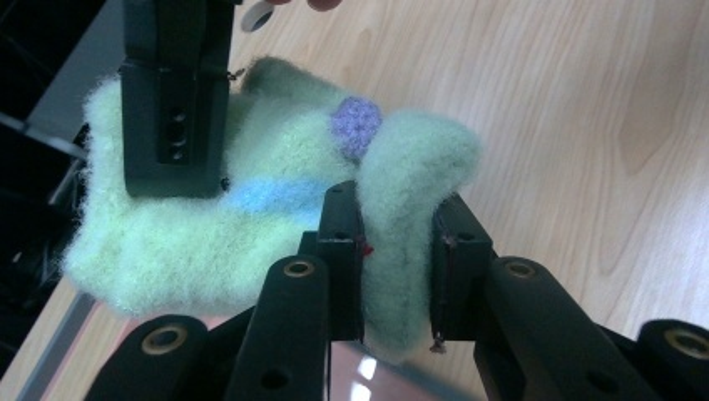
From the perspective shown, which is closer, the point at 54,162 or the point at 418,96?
the point at 418,96

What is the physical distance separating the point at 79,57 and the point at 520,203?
1.66 meters

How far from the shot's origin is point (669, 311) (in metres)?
0.17

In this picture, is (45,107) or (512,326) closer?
(512,326)

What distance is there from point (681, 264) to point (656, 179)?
0.150 feet

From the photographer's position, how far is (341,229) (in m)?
0.08

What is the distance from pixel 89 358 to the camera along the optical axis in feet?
1.09

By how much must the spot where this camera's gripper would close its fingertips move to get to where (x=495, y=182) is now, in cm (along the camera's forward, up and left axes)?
(11.5, 1.9, -7.9)

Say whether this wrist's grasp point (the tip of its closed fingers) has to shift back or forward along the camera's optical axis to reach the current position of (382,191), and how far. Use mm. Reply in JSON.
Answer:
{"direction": "back", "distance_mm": 27}

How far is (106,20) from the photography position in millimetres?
1358

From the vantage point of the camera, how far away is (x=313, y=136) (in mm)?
99

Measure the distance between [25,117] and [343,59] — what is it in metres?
1.51

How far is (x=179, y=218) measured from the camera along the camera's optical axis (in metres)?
0.11

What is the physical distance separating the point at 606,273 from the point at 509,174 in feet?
0.25

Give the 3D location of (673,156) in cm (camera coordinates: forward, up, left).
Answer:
(19.2, 2.4, -17.0)

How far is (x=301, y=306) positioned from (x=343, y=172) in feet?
0.16

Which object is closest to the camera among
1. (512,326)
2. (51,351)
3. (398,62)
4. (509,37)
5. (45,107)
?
(512,326)

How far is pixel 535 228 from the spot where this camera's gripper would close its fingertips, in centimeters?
13.5

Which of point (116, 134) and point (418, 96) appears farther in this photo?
point (418, 96)

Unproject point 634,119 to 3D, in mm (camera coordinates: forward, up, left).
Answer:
(207, 47, -161)

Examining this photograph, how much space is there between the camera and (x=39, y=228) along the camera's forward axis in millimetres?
1422

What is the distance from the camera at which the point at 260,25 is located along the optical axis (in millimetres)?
419

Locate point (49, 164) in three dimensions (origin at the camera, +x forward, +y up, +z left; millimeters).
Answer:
(1469, 149, 1246)

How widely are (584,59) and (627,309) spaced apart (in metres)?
0.16

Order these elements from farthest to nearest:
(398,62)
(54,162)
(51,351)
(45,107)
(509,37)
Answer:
(54,162), (45,107), (51,351), (398,62), (509,37)

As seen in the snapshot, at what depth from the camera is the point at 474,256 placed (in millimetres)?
74

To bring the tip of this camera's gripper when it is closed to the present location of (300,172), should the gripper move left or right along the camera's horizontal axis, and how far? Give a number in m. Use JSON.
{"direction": "left", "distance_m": 0.024}
